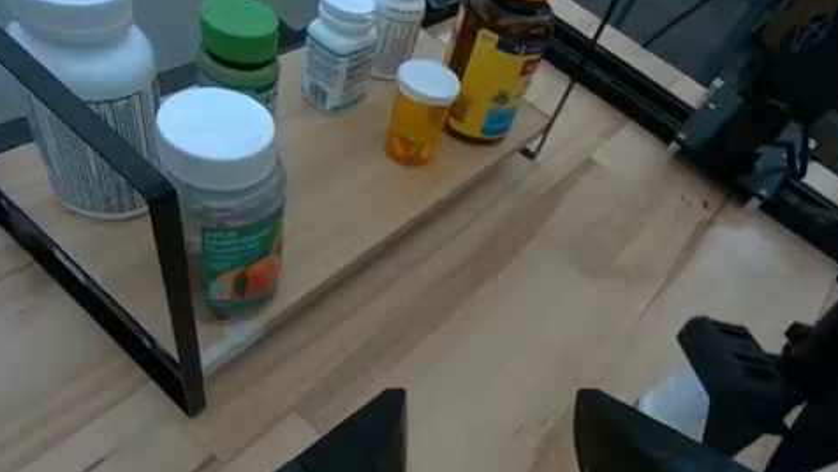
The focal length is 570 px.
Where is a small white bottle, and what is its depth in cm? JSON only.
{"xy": [342, 39], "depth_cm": 41.0}
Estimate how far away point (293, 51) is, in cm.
49.0
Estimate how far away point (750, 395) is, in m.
0.289
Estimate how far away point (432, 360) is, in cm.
40.9
